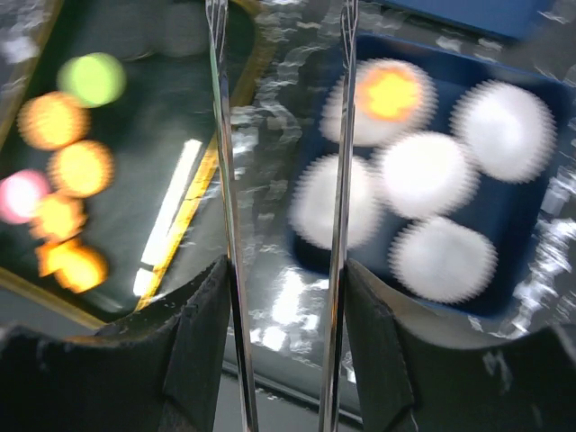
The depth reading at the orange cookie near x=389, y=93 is 11.4 inches.
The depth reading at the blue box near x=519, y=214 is 11.5 inches.
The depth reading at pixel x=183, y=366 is 3.2 inches.
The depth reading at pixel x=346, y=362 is 13.2 inches.
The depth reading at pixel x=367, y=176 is 11.6 inches.
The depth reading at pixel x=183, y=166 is 12.7 inches.
